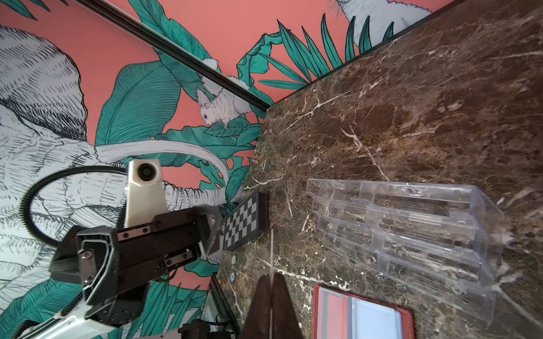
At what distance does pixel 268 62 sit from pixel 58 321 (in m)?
0.713

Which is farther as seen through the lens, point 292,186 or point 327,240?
point 292,186

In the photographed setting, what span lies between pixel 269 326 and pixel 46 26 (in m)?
0.925

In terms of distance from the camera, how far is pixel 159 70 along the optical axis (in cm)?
69.3

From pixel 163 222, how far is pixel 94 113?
608mm

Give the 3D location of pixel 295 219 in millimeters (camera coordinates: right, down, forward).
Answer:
(63, 102, 471)

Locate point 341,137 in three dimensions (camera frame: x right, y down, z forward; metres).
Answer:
(0.159, -0.078, 0.423)

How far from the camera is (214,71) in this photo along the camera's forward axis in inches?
30.02

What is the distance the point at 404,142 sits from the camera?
0.305m

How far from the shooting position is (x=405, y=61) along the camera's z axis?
1.137 feet

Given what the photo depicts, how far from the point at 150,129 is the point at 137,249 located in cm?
58.3

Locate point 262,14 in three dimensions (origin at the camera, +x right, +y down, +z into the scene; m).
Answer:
(-0.017, -0.376, 0.474)

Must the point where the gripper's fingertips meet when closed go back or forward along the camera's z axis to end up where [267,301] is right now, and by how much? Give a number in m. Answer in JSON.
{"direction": "back", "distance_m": 0.022}

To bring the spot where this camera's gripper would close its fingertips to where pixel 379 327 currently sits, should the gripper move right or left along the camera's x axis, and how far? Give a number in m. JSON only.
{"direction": "right", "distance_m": 0.146}

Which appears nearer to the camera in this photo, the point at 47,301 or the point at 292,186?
the point at 292,186

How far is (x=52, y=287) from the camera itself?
1.869ft

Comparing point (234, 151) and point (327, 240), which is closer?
point (327, 240)

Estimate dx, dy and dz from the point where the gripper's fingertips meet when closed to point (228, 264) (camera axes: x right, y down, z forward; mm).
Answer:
(-151, 259, 613)

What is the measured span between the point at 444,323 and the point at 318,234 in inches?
8.39

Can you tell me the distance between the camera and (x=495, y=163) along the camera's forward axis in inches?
8.43

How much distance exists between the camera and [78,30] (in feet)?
1.924

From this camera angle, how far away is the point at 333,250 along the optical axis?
1.166 ft

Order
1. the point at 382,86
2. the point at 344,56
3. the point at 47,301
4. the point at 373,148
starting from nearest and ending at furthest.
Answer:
the point at 373,148
the point at 382,86
the point at 344,56
the point at 47,301

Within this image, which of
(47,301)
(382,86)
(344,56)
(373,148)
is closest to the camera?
(373,148)

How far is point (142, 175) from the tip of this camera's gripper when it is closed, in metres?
0.227

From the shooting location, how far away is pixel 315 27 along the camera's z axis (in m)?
0.459

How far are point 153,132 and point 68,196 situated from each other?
11.93 inches
